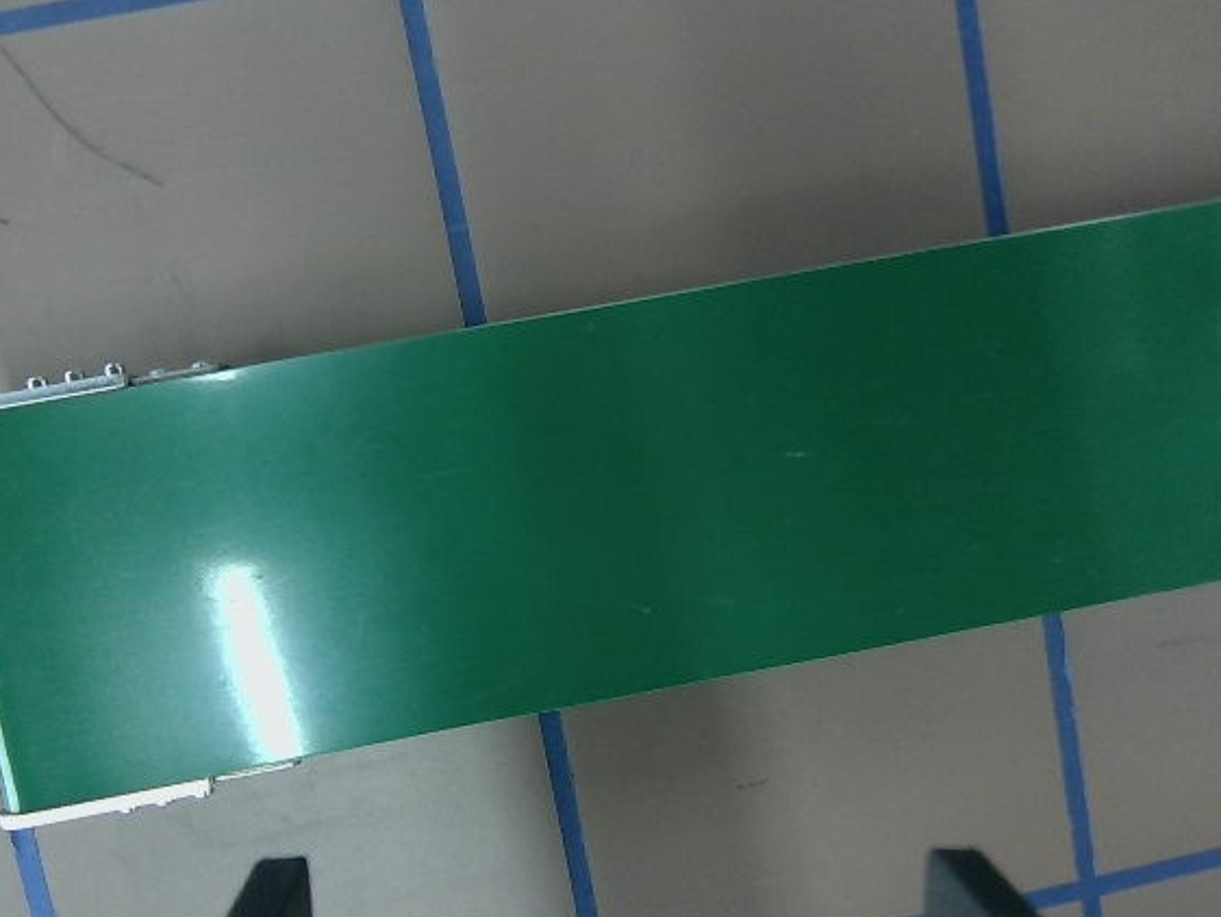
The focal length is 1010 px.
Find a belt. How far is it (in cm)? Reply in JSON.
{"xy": [592, 566], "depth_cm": 38.7}
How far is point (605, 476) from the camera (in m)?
0.384
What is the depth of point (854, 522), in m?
0.392
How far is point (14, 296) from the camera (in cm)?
43.2
